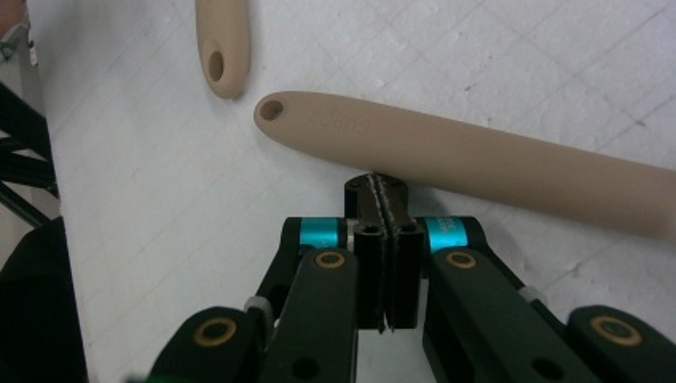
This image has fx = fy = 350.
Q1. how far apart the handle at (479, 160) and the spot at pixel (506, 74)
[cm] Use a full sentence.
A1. The straight-line distance between the handle at (479, 160) and the spot at pixel (506, 74) is 3.1 centimetres.

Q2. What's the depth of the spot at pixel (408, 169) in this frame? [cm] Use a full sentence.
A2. The spot at pixel (408, 169) is at a depth of 9.9 centimetres.

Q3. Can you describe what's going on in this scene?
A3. A black gripper with closed jaws and bright blue parts reaches over a pale surface marked with faint lines. Just ahead of it lies a long beige handle with a hole near its rounded end, and the end of a similar beige handle shows at the top. Dark shapes are visible beyond the surface on the left.

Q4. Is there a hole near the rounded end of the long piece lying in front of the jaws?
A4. Yes, there is a hole near its rounded end.

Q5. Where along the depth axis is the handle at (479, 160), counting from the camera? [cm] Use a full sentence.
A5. The distance from the camera to the handle at (479, 160) is 9.2 centimetres.

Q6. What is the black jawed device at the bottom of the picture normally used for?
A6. It is a gripper, used for grasping and holding objects.

